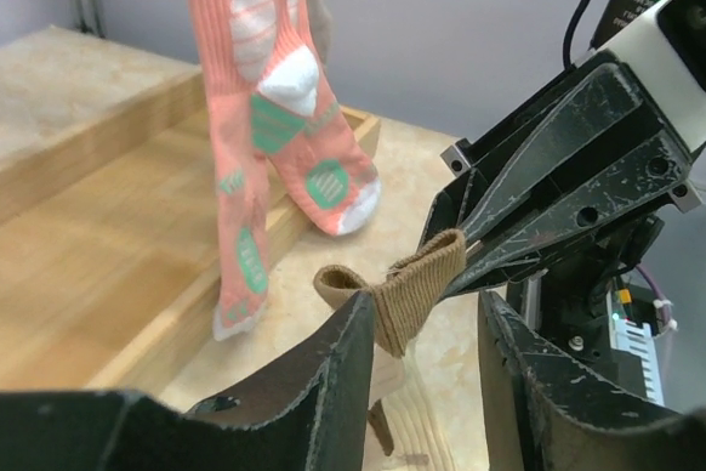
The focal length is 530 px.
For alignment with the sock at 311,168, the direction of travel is left.
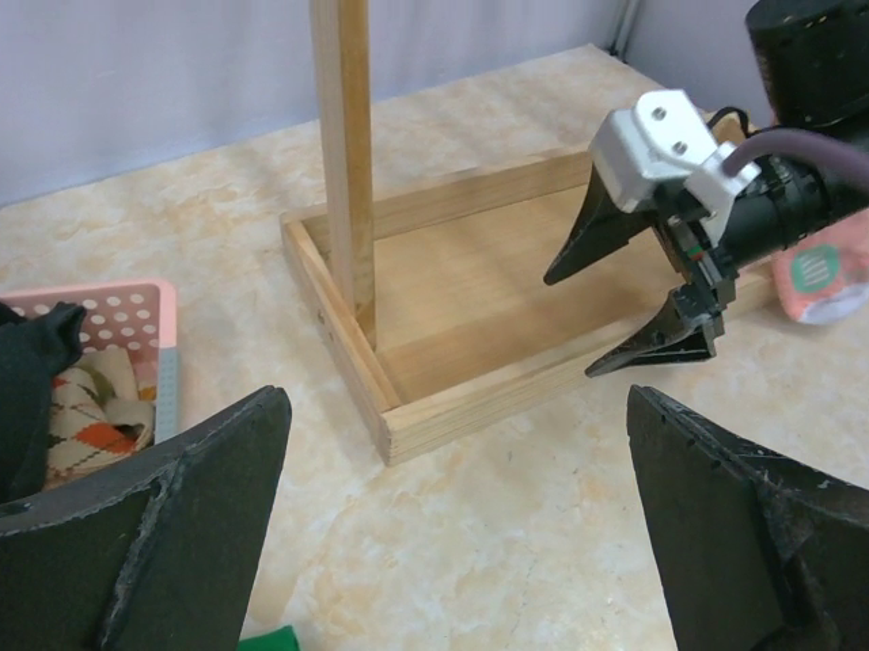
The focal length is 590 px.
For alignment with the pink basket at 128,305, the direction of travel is left.
